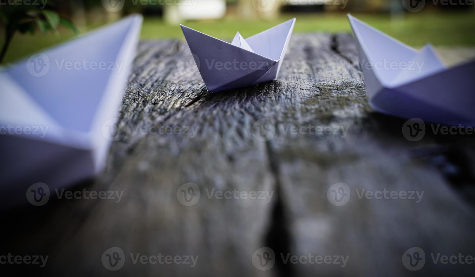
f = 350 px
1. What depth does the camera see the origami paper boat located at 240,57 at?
11.8in
